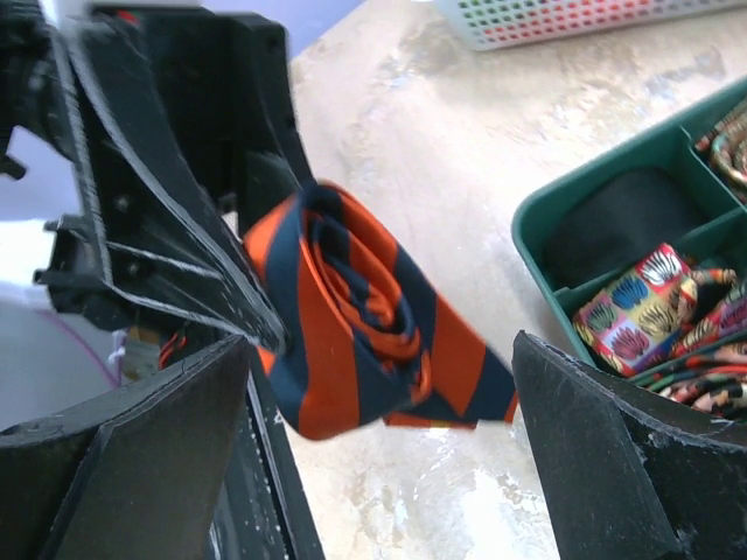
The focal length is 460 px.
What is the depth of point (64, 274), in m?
0.356
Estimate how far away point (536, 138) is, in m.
0.401
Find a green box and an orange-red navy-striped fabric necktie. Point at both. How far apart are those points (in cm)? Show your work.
Green box: pixel (717, 244), depth ~ 27.1 cm
Orange-red navy-striped fabric necktie: pixel (379, 349), depth ~ 15.9 cm
Gap in the image plane ~ 20.6 cm
Depth gap = 27.1 - 15.9 = 11.2 cm
Distance = sqrt(gap in the image plane**2 + depth gap**2) = sqrt(20.6**2 + 11.2**2) = 23.4 cm
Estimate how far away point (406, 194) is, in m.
0.438
